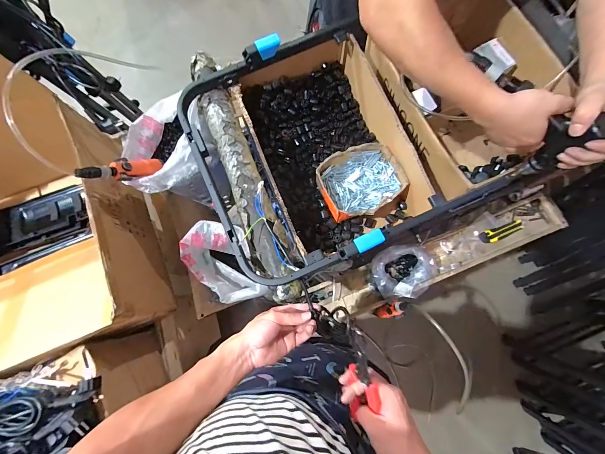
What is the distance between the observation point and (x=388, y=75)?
756 mm

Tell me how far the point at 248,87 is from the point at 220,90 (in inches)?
4.51

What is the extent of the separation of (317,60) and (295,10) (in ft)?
4.98

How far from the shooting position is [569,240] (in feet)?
4.24

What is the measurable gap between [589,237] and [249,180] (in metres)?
1.34

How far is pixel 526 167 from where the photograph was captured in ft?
1.75

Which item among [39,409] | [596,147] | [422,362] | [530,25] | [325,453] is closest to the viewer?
[325,453]

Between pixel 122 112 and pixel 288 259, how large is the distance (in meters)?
0.85

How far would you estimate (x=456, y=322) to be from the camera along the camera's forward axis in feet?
4.77

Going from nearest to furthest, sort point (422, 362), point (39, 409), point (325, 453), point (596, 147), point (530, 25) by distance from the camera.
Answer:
point (325, 453) → point (596, 147) → point (39, 409) → point (530, 25) → point (422, 362)

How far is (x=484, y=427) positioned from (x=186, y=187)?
1.69 meters

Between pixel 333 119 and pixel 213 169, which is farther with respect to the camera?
pixel 333 119

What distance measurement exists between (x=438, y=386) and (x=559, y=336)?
0.60 metres

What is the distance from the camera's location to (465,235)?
924 mm

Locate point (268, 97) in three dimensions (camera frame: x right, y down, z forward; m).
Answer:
(-0.091, -0.346, 0.783)

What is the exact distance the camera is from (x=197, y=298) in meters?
0.88

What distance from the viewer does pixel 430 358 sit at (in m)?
1.31

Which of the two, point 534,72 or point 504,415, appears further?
point 504,415

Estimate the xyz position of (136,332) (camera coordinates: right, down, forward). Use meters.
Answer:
(-0.431, 0.274, 0.759)

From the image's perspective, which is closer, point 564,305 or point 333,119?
point 333,119

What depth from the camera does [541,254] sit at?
1.44 meters

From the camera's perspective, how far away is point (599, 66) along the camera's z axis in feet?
1.45

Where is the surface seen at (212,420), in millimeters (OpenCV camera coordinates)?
(-118, 252, 381)
